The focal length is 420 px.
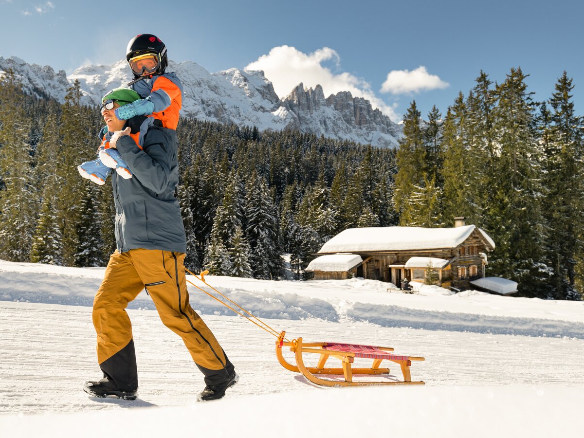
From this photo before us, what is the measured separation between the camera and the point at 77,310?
551 centimetres

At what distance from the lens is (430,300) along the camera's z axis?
10.9m

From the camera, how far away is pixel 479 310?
9.25 meters

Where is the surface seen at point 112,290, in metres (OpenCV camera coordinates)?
(-1.27, 0.51, 2.85)

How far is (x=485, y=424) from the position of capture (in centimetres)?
110

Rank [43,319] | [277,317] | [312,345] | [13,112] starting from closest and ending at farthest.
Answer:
[312,345] < [43,319] < [277,317] < [13,112]

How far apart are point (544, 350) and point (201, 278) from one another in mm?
5509

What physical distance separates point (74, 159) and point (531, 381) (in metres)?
36.4

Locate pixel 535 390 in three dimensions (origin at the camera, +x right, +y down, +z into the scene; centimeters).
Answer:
(73, 51, 130)

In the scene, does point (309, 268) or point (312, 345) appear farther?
point (309, 268)

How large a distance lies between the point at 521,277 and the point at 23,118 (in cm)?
4063

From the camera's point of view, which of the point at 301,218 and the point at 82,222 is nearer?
the point at 82,222

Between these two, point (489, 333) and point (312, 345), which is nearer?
point (312, 345)

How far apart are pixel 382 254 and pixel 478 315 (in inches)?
901

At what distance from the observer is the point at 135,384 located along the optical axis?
2830 mm

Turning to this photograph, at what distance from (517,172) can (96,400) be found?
37.4 meters

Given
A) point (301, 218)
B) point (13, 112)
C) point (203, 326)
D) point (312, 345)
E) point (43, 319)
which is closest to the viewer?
point (203, 326)

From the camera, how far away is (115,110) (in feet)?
8.93

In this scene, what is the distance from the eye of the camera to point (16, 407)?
253 cm

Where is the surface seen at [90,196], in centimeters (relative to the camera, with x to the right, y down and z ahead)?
(-1754, -192, 3498)

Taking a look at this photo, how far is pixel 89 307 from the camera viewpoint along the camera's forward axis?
581 cm

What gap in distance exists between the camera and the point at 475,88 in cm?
3962

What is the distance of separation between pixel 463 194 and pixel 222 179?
109 ft
